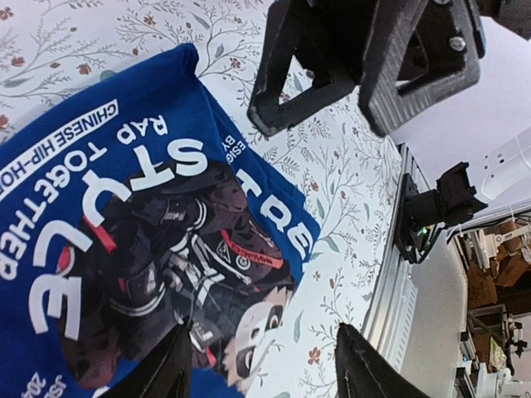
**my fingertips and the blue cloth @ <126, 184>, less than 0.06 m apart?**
No.

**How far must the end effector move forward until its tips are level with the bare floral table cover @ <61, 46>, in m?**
0.14

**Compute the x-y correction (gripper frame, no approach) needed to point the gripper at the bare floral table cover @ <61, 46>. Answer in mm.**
left 160, up 124

